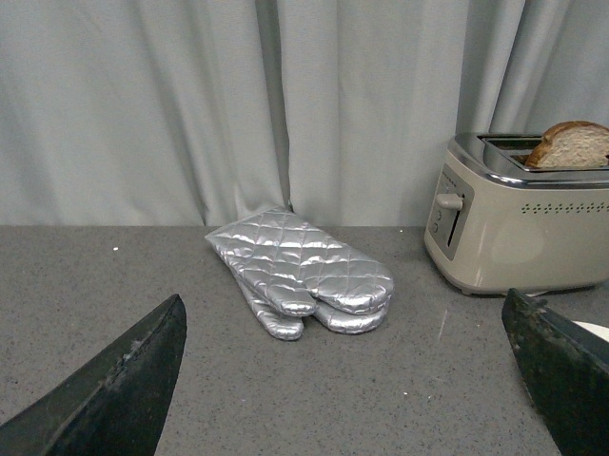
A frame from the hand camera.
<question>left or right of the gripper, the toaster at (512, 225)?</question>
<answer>Right</answer>
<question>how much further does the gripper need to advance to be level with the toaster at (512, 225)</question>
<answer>31.6 cm</answer>
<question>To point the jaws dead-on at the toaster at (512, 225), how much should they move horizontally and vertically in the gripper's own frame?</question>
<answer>23.9 cm right / 15.0 cm down</answer>
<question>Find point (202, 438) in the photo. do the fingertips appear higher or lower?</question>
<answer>Higher</answer>
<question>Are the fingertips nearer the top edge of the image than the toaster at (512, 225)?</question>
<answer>No</answer>
